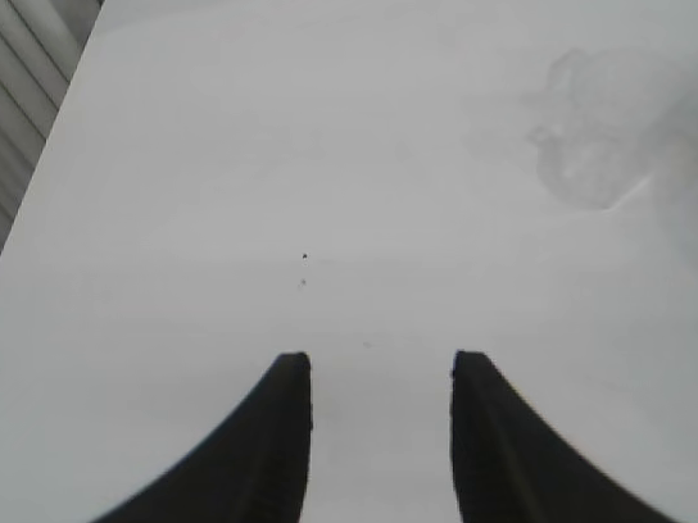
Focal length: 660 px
Q: What is the distance between the camera and point (282, 77)?
A: 288 mm B: 513 mm
A: B
Q: Is point (149, 323) more distant from the camera than 560 mm?
A: No B: Yes
A: A
Q: Give the depth of point (422, 98) relative to the camera.
A: 123 mm B: 486 mm C: 244 mm
A: B
Q: distance camera point (184, 233)
A: 2056 mm B: 4481 mm C: 433 mm D: 944 mm
A: C
Q: What's the camera's distance to point (370, 369)?
A: 704 mm B: 366 mm
A: B
